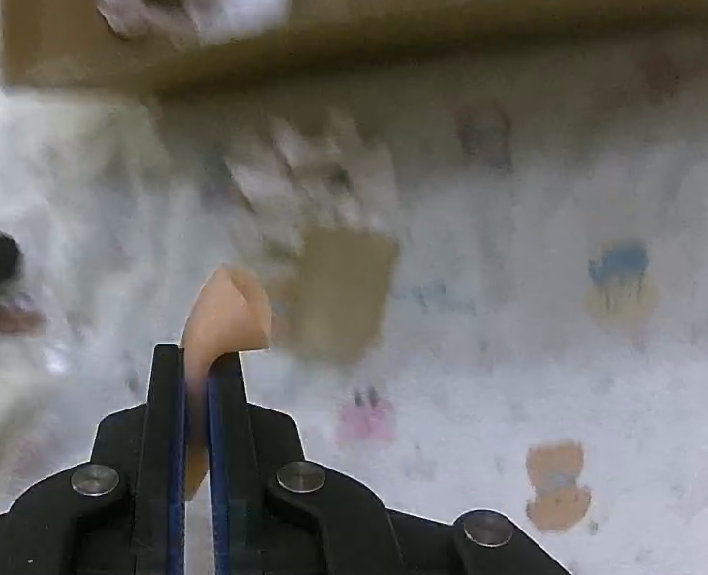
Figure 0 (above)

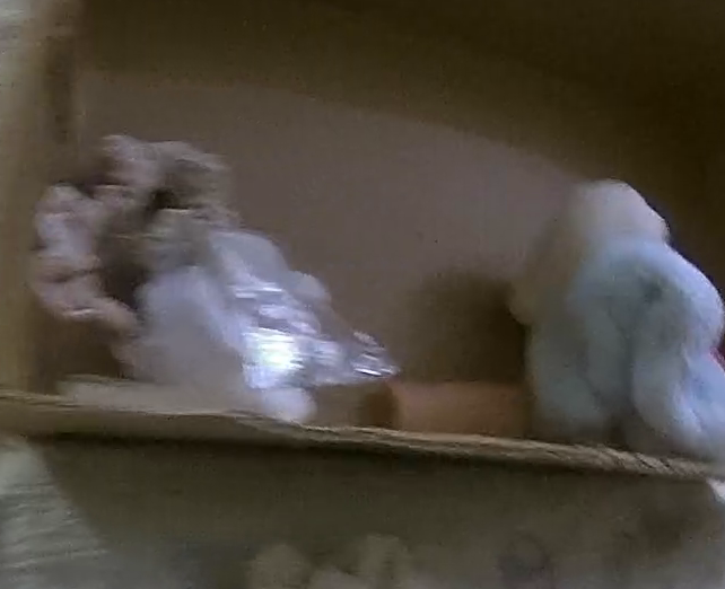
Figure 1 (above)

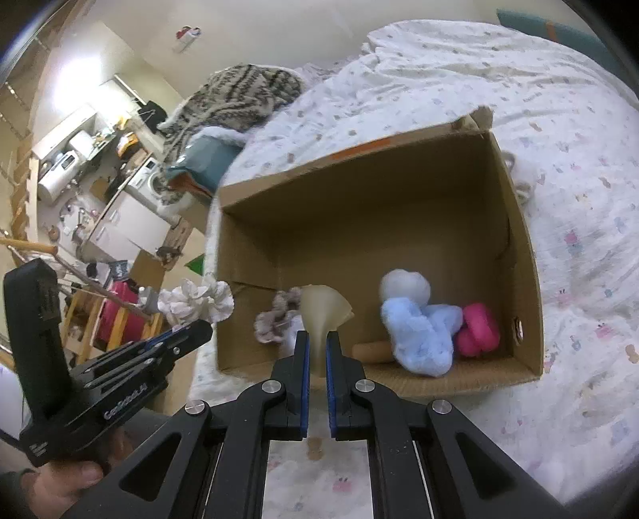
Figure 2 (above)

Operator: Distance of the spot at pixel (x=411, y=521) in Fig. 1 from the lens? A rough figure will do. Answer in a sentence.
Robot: The estimated depth of the spot at pixel (x=411, y=521) in Fig. 1 from the camera is 20cm.
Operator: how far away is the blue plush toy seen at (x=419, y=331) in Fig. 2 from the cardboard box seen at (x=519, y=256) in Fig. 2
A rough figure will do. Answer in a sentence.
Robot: From the cardboard box seen at (x=519, y=256) in Fig. 2 to the blue plush toy seen at (x=419, y=331) in Fig. 2 it is 10cm.
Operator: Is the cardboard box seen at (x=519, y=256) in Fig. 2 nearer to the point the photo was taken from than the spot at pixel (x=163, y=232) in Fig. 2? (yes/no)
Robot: Yes.
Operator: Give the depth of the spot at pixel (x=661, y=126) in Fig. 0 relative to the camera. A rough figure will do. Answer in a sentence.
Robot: The estimated depth of the spot at pixel (x=661, y=126) in Fig. 0 from the camera is 17cm.
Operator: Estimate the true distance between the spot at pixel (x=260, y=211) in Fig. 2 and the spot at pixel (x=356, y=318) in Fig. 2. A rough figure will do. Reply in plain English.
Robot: Straight-line distance, the spot at pixel (x=260, y=211) in Fig. 2 to the spot at pixel (x=356, y=318) in Fig. 2: 16cm.
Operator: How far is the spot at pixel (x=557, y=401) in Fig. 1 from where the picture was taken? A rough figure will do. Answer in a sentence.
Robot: From the lens, the spot at pixel (x=557, y=401) in Fig. 1 is about 22cm away.
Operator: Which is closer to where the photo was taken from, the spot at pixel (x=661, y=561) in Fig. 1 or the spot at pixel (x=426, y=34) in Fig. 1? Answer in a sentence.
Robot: In the depth comparison of the spot at pixel (x=661, y=561) in Fig. 1 and the spot at pixel (x=426, y=34) in Fig. 1, the closer one is the spot at pixel (x=661, y=561) in Fig. 1.
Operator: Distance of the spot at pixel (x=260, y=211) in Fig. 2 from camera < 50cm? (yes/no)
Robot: Yes.
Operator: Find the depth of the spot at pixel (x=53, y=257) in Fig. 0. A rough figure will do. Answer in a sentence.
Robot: The estimated depth of the spot at pixel (x=53, y=257) in Fig. 0 from the camera is 28cm.
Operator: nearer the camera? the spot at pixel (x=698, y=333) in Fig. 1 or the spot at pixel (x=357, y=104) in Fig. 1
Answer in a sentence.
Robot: Out of the spot at pixel (x=698, y=333) in Fig. 1 and the spot at pixel (x=357, y=104) in Fig. 1, closest to the camera is the spot at pixel (x=698, y=333) in Fig. 1.
